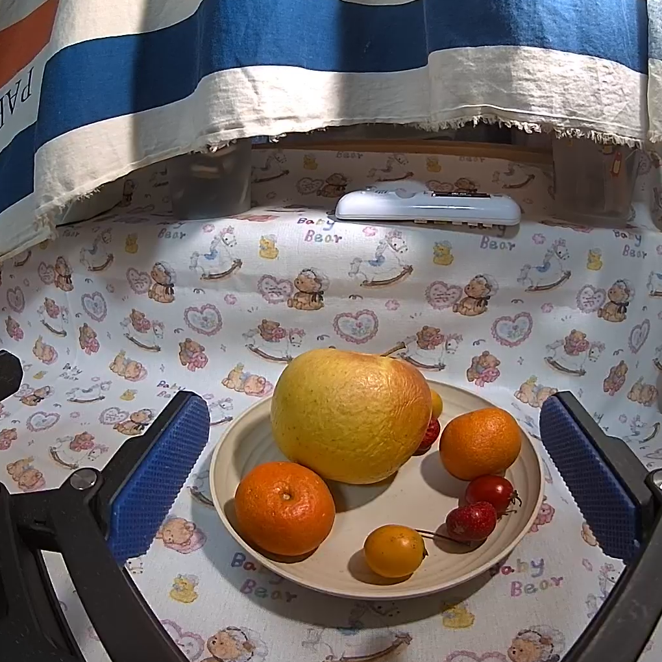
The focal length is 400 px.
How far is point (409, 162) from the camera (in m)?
0.410
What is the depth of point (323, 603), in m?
0.141
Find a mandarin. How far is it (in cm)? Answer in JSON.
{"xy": [283, 503], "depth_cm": 16.1}
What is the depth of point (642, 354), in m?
0.313
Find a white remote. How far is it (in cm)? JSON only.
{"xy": [384, 202], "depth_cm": 29.3}
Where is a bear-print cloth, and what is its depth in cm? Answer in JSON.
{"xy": [139, 304], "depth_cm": 31.7}
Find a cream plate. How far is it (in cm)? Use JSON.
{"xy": [416, 498], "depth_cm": 20.9}
